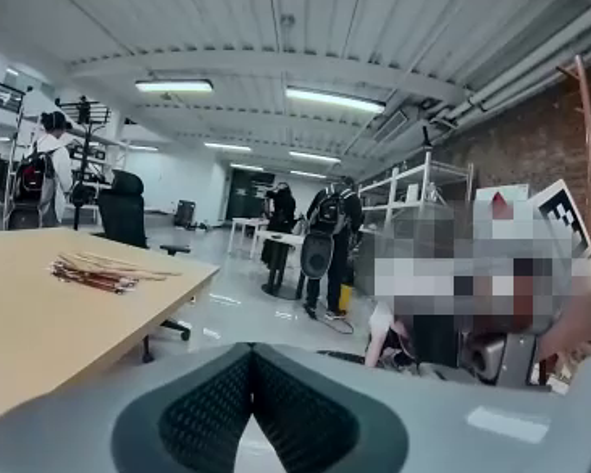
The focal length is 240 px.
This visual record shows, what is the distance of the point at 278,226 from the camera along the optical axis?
386.7 cm

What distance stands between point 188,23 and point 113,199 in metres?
2.125

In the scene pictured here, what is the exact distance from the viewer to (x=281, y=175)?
213.60 inches

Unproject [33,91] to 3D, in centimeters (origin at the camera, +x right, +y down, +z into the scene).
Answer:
(-706.1, -404.5, 365.7)

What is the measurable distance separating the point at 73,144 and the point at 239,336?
3751 mm

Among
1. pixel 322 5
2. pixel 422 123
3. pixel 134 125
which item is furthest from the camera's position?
pixel 134 125

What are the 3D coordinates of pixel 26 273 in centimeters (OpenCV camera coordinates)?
(-74.0, 12.2, 43.4)

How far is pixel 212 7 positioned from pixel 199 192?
11.881 feet

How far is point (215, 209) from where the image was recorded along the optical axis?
4905 mm

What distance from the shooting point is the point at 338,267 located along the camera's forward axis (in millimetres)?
2782

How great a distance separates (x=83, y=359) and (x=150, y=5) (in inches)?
115.63

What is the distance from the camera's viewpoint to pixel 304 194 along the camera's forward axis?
5652 mm

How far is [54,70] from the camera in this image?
2.060m

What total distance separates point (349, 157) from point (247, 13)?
12.697ft

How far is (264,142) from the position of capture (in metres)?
5.006

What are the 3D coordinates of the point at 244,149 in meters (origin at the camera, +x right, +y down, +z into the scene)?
(-1.046, -1.865, 4.915)

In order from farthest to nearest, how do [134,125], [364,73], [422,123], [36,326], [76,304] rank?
[134,125], [422,123], [364,73], [76,304], [36,326]

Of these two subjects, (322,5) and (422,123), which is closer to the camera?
(322,5)

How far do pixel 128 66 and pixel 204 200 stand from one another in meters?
2.940

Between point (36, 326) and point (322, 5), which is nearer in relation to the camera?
point (36, 326)

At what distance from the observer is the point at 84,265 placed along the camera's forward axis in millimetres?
623

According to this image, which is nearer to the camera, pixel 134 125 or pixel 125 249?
pixel 125 249

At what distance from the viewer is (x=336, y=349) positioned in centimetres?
204.2
